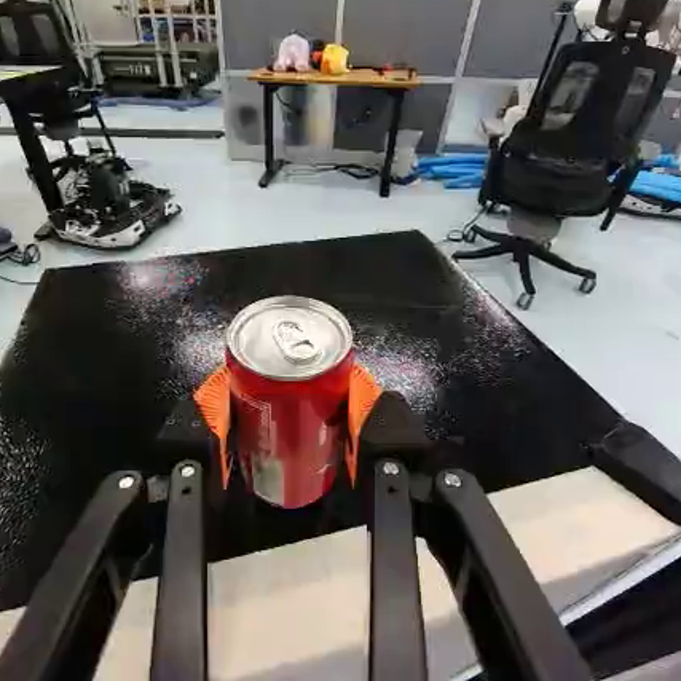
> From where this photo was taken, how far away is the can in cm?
17.3 centimetres.
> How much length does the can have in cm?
11.0 centimetres.
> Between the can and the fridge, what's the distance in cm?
16.3 centimetres.
